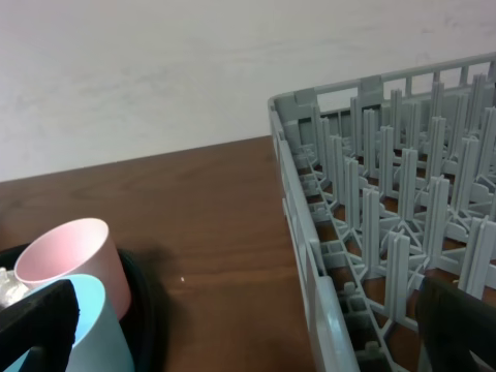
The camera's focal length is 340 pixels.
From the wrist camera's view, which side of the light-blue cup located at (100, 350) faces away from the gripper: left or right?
left

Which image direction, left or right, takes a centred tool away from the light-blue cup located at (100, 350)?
right

